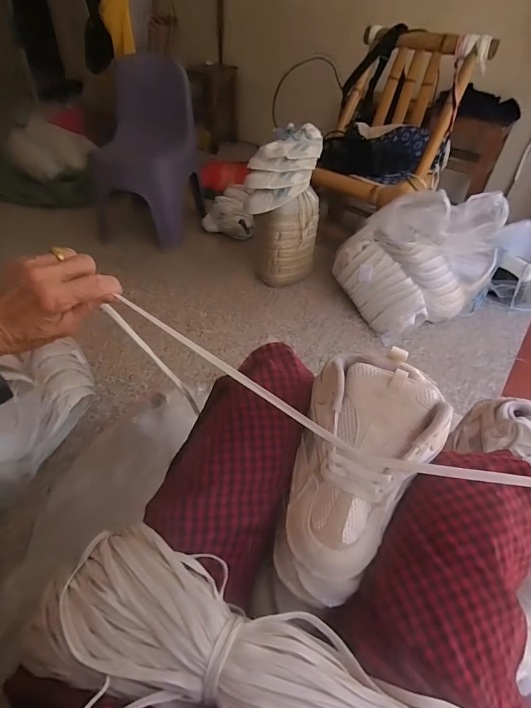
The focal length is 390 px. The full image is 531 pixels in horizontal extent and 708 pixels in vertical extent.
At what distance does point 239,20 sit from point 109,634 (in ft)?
8.91

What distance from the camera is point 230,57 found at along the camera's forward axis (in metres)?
2.20

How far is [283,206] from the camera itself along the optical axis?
1.20 meters

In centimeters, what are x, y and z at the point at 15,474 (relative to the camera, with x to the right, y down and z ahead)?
(-49.2, 23.8, 76.2)

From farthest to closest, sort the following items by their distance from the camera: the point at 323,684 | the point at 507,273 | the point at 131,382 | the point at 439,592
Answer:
the point at 507,273 > the point at 131,382 > the point at 439,592 > the point at 323,684

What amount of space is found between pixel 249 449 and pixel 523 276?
1.27m

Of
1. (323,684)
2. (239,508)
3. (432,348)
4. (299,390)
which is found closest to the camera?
(323,684)

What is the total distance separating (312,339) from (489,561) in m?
0.92

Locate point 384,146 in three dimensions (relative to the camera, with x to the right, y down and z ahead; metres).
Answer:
(0.440, -0.767, 1.428)

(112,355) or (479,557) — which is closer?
(479,557)

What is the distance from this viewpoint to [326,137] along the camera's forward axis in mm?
1519

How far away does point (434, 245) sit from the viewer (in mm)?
1201

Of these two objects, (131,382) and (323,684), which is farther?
(131,382)

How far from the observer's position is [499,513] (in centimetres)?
32.1

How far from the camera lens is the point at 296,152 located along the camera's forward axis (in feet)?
3.65

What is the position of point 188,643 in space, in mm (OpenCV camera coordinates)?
(-55, 206, 275)

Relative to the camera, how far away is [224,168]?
6.623 feet

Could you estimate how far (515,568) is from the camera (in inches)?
12.88

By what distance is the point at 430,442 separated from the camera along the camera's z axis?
0.33 metres

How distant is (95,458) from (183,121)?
1.23 meters

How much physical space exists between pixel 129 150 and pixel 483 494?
1.48 m

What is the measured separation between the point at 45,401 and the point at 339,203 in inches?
54.40

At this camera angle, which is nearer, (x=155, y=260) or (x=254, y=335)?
(x=254, y=335)
